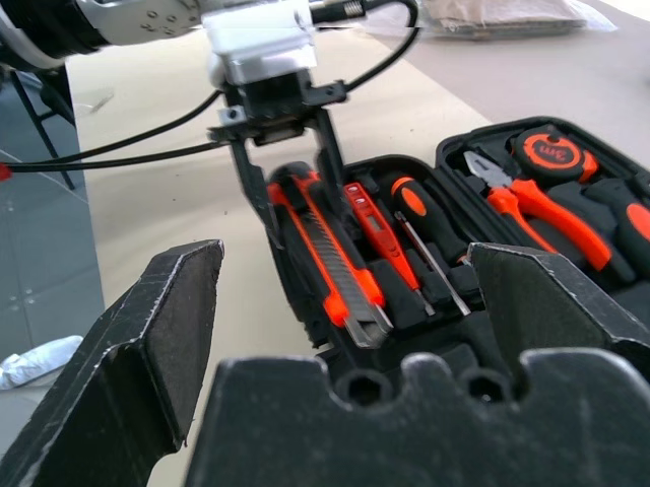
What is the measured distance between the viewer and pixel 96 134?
40.2cm

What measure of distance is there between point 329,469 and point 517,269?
2.30 inches

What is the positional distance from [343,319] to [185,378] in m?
0.149

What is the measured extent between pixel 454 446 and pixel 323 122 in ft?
0.705

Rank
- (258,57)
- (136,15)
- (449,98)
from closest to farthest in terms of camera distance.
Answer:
(258,57) < (136,15) < (449,98)

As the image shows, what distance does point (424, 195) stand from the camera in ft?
0.976

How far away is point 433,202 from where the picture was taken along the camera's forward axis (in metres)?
0.294

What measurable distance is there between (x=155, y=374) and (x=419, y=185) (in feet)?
0.915

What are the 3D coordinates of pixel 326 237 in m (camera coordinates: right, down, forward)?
(0.003, -0.003, 0.243)

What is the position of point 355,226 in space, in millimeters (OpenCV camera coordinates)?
(24, -11, 286)

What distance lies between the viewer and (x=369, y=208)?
0.970 ft

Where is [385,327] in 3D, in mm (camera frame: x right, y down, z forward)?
(32, 44, 208)

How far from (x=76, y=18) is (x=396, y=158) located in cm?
23.8

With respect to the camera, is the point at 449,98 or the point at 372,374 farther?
the point at 449,98

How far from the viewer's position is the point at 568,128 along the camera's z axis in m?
0.348

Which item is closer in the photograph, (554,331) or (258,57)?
(554,331)

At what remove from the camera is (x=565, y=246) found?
0.897 ft

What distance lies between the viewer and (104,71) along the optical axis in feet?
1.630

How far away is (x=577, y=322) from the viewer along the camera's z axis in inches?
2.51

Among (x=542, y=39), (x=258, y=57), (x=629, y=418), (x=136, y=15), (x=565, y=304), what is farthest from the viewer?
(x=542, y=39)

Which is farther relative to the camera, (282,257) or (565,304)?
(282,257)

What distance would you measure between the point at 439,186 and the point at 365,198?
0.058 m

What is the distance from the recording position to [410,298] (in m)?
0.245
